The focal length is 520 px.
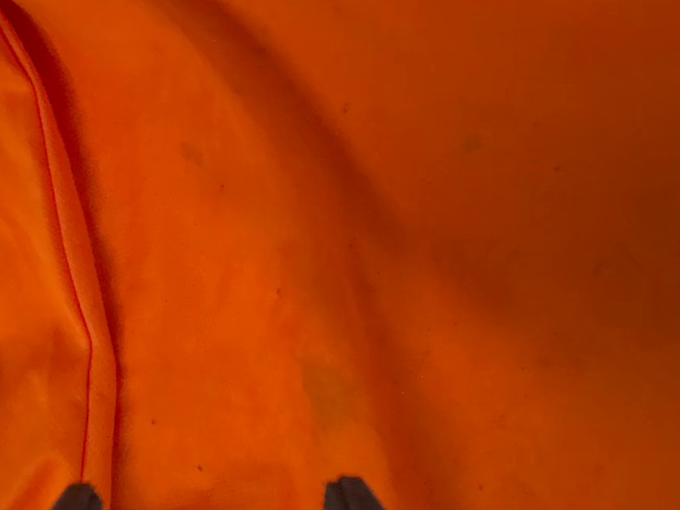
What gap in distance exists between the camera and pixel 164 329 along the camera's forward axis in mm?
190

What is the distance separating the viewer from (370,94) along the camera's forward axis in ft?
0.60

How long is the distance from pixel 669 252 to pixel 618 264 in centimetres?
1.4

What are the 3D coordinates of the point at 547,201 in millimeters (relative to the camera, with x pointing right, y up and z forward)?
(62, 17, 186)

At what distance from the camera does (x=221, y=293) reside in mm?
187

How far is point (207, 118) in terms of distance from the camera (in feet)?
0.58

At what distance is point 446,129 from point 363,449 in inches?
4.09

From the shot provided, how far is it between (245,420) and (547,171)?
0.13 m

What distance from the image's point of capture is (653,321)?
188 mm

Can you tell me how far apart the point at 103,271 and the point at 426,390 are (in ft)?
0.40

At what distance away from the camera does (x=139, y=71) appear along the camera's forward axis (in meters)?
0.17

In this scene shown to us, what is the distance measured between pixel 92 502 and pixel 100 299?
4.34 inches

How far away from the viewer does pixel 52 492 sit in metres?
0.18

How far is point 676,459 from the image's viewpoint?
0.19 meters

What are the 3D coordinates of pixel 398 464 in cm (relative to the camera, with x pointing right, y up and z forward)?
(1.6, -6.4, 19.0)

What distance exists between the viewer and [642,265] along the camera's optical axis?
0.19 meters

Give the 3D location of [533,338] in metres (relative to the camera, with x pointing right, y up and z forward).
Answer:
(0.057, -0.024, 0.188)

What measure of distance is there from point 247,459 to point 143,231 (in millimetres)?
87
